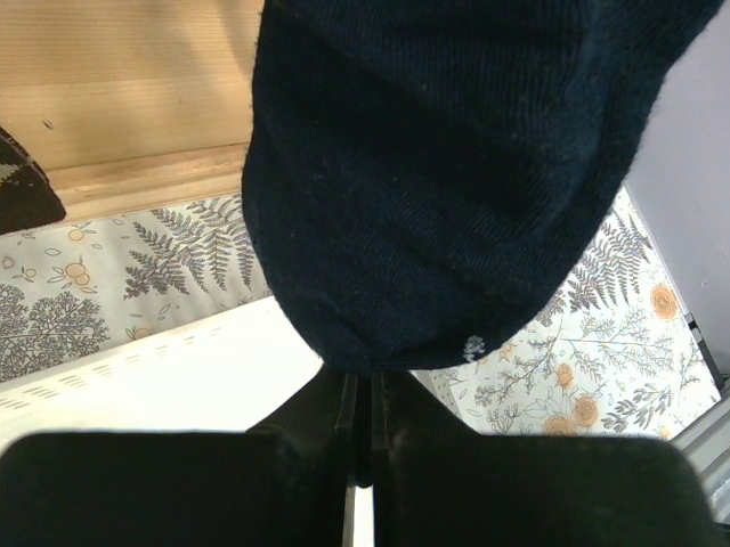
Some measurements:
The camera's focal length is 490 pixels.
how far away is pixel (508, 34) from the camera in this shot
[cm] approx. 6.2 centimeters
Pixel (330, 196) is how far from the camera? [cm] approx. 8.9 centimeters
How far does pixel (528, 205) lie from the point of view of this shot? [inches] approx. 2.9 inches
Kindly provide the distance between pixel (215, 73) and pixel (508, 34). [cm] approx. 37.5 centimeters
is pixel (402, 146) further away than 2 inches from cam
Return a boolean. true
